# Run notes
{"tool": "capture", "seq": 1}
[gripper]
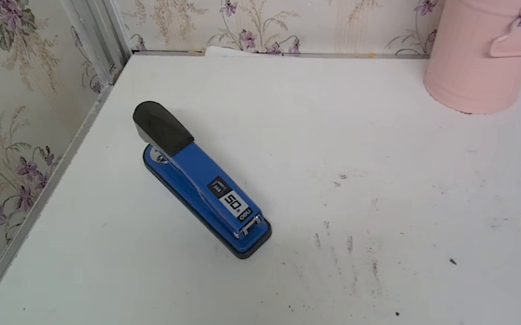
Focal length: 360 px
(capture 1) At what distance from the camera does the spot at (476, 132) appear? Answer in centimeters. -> 34.6 cm.
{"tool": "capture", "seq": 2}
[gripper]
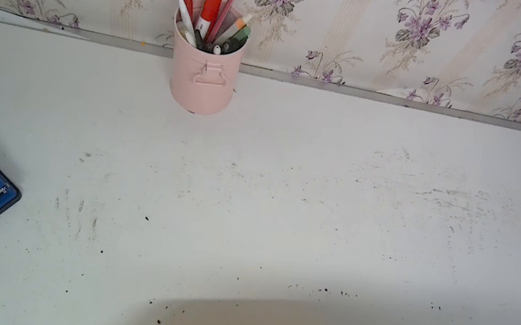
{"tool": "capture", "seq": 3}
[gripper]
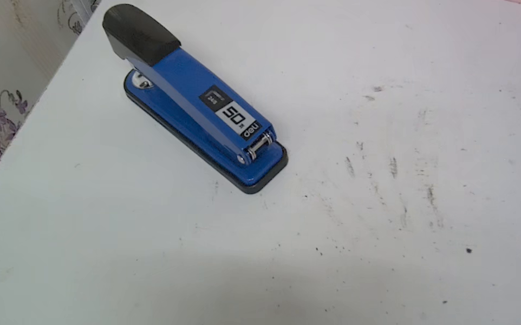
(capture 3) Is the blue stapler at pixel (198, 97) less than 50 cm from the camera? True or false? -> True.
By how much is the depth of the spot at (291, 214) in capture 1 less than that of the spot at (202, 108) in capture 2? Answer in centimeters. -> 20.6 cm.
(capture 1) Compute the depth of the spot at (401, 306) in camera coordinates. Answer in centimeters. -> 25.2 cm.
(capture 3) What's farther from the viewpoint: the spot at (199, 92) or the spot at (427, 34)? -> The spot at (427, 34).
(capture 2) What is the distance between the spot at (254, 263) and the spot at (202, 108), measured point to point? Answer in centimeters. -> 21.4 cm.
